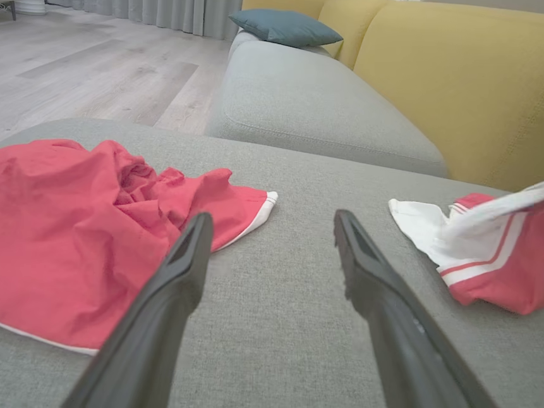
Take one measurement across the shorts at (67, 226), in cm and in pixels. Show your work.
Real span ~ 13.1 cm
Endpoints: (40, 340), (87, 149)
Span in pixels = sqrt((87 - 40)**2 + (340 - 149)**2) = 197 px
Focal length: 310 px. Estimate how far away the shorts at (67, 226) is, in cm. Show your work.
Depth = focal length * real span / span in pixels = 310 * 13.1 / 197 = 20.6 cm
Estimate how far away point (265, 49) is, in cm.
123.4
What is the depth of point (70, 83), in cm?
146.5
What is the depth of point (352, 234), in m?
0.091
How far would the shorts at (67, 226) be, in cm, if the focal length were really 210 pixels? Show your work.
Depth = focal length * real span / span in pixels = 210 * 13.1 / 197 = 14.0 cm
